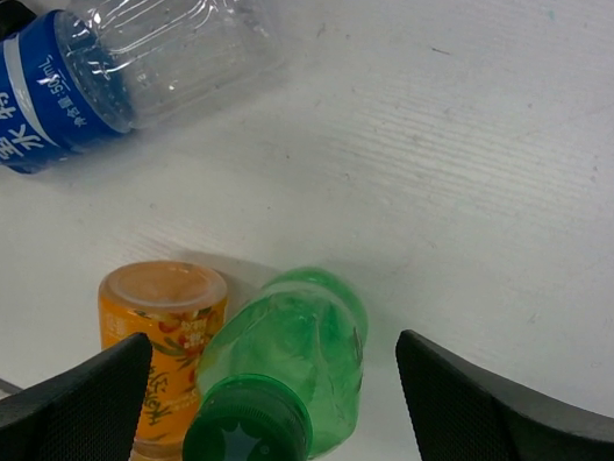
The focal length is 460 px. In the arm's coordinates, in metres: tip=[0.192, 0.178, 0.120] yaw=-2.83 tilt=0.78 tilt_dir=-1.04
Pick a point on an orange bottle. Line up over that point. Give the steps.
Orange bottle: pixel (162, 340)
Spot straight below the gripper: (273, 333)
Offset right in the picture: about -0.061 m
Offset up in the picture: about -0.017 m
Picture right, in the arm's axes = (cos(yaw), sin(yaw)) = (cos(-2.83), sin(-2.83)) = (-0.952, -0.307)
Picture up, in the arm's axes = (-sin(yaw), cos(yaw)) = (0.307, -0.952)
Move = offset right * picture right + offset up * picture up = -0.061 * (-0.952, -0.307) + (-0.017) * (0.307, -0.952) = (0.053, 0.035) m
Goal = tip + move = (0.192, 0.178) + (0.053, 0.035) = (0.245, 0.213) m
Length of the move = sqrt(0.053^2 + 0.035^2) = 0.064 m
Lined up to begin with (within 0.02 m)? 0.064 >= 0.02, so no
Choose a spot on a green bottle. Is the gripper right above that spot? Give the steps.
Green bottle: pixel (299, 353)
Spot straight below the gripper: (273, 333)
Offset right in the picture: about 0.010 m
Offset up in the picture: about -0.004 m
Picture right, in the arm's axes = (cos(yaw), sin(yaw)) = (cos(-2.83), sin(-2.83)) = (-0.952, -0.307)
Picture up, in the arm's axes = (-sin(yaw), cos(yaw)) = (0.307, -0.952)
Move = offset right * picture right + offset up * picture up = 0.010 * (-0.952, -0.307) + (-0.004) * (0.307, -0.952) = (-0.011, 0.001) m
Goal = tip + move = (0.192, 0.178) + (-0.011, 0.001) = (0.181, 0.179) m
Length of the move = sqrt((-0.011)^2 + 0.001^2) = 0.011 m
Lined up (within 0.02 m)? 0.011 < 0.02, so yes
